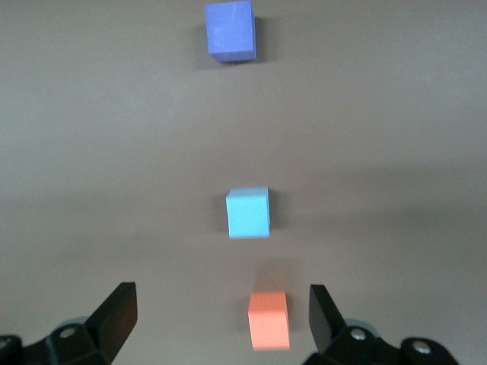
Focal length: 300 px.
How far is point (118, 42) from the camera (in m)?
0.46
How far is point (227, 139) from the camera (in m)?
0.47
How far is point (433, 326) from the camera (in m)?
0.50
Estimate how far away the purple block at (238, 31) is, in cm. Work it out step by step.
Physical span ≈ 6.2 cm
Endpoints: (207, 34), (255, 30)
Span in pixels = sqrt((255 - 207)^2 + (34 - 30)^2) = 48 px
Distance from the camera = focal length * physical span / span in pixels = 300 * 6.2 / 48 = 38.8 cm
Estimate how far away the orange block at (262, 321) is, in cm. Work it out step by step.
Physical span ≈ 6.3 cm
Endpoints: (248, 322), (288, 320)
Span in pixels = sqrt((288 - 248)^2 + (322 - 320)^2) = 40 px
Distance from the camera = focal length * physical span / span in pixels = 300 * 6.3 / 40 = 47.2 cm
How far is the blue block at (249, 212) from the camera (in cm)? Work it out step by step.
Physical span ≈ 6.1 cm
Endpoints: (227, 213), (269, 212)
Span in pixels = sqrt((269 - 227)^2 + (213 - 212)^2) = 42 px
Distance from the camera = focal length * physical span / span in pixels = 300 * 6.1 / 42 = 43.6 cm
